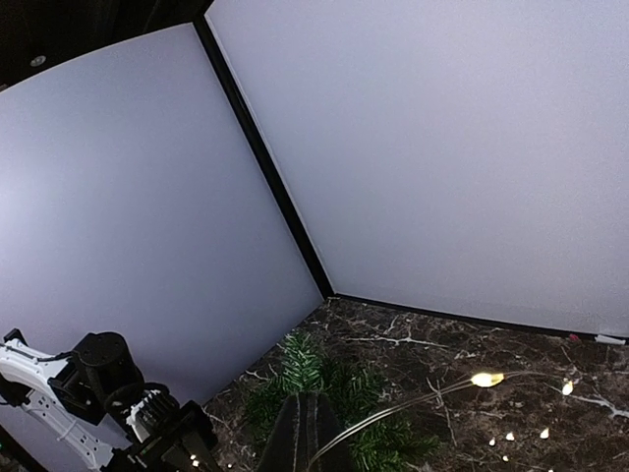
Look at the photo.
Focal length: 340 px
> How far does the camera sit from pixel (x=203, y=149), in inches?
33 inches, roughly.
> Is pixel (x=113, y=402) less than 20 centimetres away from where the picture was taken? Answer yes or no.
no
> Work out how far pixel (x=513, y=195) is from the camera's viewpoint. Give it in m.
0.50 metres from the camera.
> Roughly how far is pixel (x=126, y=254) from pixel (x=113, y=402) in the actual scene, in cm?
approx 50 centimetres
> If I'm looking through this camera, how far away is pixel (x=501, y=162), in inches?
Somewhere near 19 inches.
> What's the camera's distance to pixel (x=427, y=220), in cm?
Estimated at 67 centimetres.
